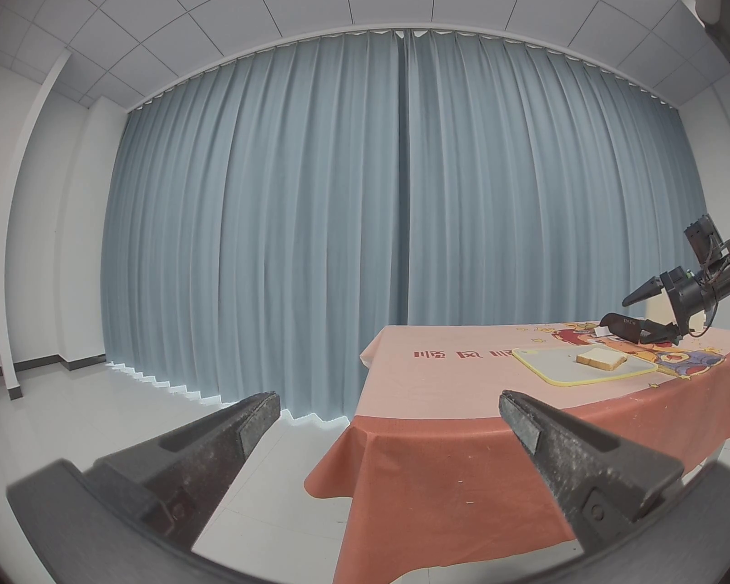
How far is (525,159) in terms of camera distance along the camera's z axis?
1149 millimetres

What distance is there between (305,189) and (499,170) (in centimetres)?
117.7

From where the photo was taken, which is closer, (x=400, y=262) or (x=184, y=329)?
(x=400, y=262)

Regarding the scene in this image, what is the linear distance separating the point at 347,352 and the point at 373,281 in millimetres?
428

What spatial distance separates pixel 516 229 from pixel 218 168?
6.622 ft

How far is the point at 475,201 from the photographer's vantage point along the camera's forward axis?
3.952 ft

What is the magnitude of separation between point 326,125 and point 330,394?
5.502 feet

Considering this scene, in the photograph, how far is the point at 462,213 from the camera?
124.7cm

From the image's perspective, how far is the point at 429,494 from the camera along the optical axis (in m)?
0.207

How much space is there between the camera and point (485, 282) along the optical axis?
1.213 m

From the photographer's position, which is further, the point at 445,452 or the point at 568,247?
the point at 568,247

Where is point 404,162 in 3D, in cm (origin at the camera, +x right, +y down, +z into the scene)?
(22.4, -74.8, 124.9)

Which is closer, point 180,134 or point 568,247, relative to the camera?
point 568,247

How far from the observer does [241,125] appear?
4.595 ft

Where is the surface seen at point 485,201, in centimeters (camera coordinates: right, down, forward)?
(68.5, -51.4, 119.5)

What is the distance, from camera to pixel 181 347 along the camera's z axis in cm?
153.2

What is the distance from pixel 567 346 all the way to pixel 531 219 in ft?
3.402

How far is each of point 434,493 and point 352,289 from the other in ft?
3.732

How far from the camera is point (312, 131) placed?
1.327 metres

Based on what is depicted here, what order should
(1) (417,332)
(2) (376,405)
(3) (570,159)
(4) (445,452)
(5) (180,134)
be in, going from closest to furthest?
(4) (445,452) → (2) (376,405) → (1) (417,332) → (3) (570,159) → (5) (180,134)

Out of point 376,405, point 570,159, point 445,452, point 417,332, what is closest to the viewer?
point 445,452

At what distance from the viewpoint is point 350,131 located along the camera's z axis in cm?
129.4

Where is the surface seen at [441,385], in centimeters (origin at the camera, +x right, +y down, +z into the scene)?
(11.2, 14.0, 33.1)
